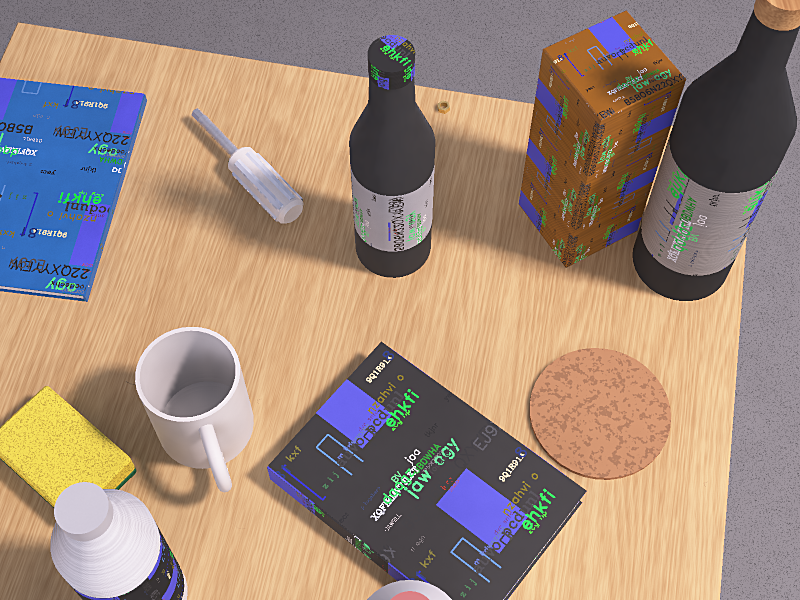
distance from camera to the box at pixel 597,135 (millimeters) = 800
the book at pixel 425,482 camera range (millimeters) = 842
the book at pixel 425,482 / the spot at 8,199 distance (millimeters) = 412
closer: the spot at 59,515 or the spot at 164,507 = spot at 59,515
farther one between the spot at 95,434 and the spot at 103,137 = spot at 103,137
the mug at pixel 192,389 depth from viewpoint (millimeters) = 899
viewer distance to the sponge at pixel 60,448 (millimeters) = 853
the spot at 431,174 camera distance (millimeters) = 857
